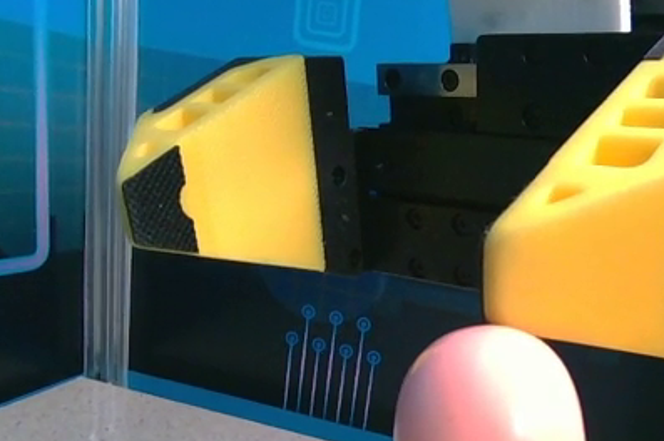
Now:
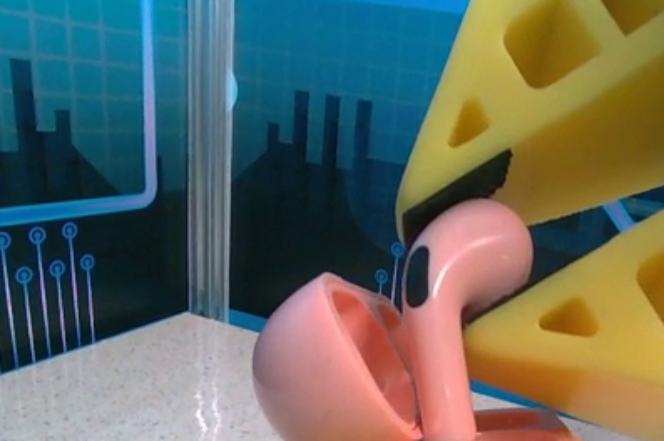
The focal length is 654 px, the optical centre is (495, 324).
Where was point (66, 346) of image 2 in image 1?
out of view
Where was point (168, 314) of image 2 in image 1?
[59, 380]
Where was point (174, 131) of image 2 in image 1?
[70, 189]
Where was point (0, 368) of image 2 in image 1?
out of view
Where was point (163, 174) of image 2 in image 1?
[56, 234]
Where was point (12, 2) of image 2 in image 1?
out of view
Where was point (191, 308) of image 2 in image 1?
[86, 371]
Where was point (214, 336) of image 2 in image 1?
[112, 403]
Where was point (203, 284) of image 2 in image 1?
[100, 346]
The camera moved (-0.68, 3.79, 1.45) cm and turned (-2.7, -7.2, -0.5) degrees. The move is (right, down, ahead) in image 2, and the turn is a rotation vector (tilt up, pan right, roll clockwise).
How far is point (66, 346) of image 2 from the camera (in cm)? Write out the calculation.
Same point in image 1: out of view, so can't triangulate
Depth ≈ 72.6 cm
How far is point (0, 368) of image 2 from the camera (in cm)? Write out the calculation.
Same point in image 1: out of view, so can't triangulate
Depth ≈ 66.2 cm
